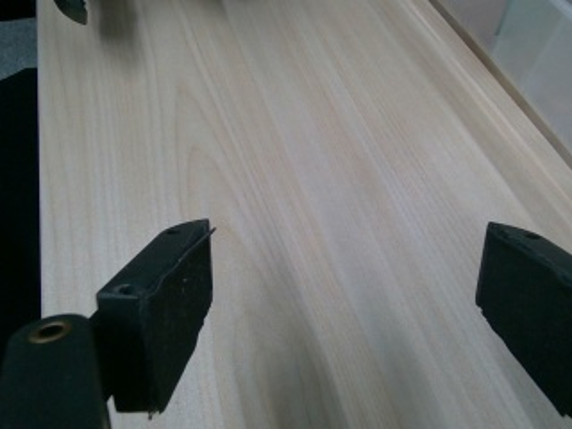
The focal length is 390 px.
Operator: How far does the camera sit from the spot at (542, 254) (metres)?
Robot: 0.075 m
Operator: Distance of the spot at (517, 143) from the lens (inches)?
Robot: 6.6 in
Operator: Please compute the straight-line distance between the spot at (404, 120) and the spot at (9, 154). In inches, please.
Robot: 10.3 in
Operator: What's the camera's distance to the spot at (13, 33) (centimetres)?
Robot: 129.5 cm
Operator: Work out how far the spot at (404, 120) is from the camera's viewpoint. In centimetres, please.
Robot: 17.9 cm
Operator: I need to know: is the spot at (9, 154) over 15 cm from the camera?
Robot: Yes
